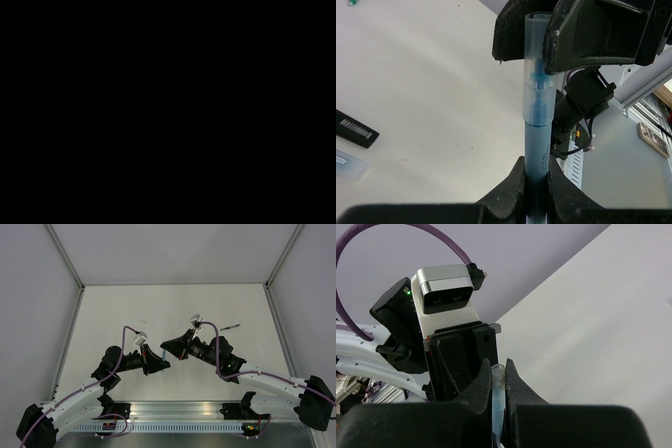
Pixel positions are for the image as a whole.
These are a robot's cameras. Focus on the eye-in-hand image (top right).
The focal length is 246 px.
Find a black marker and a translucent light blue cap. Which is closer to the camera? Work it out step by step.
Black marker: at (354, 128), depth ≈ 28.2 cm
Translucent light blue cap: at (535, 48), depth ≈ 7.9 cm
Compare the depths: 7.9 < 28.2
Answer: translucent light blue cap
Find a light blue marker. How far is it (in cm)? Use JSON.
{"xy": [537, 148], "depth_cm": 10.5}
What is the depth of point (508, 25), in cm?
7.5
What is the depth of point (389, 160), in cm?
30.1
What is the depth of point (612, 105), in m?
0.799
